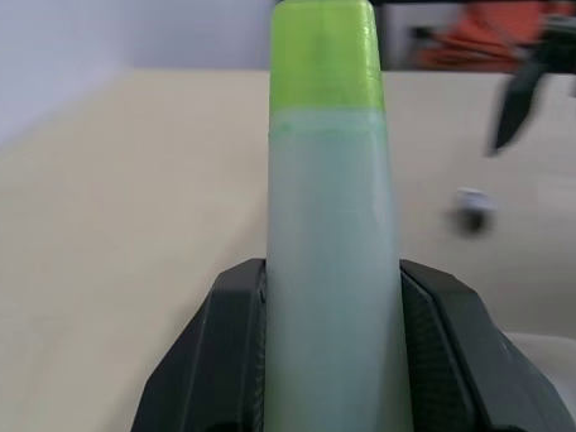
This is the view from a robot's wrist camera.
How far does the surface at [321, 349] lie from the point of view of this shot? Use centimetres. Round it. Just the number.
8

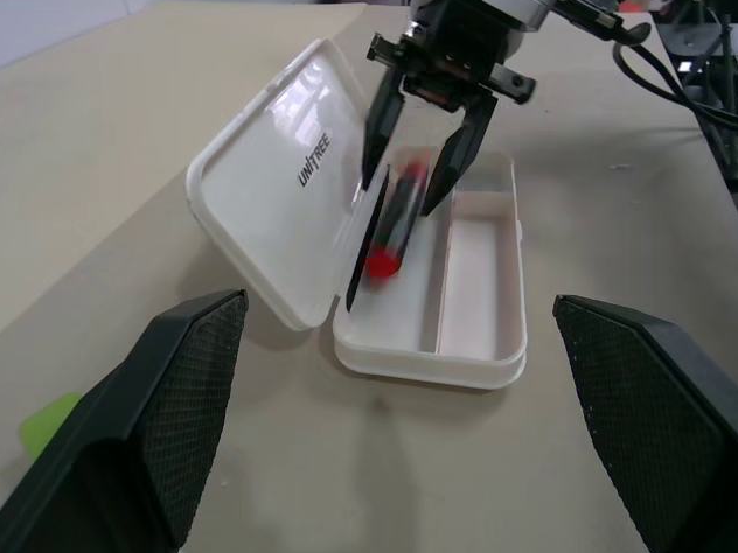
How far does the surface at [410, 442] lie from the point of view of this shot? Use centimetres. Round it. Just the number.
18

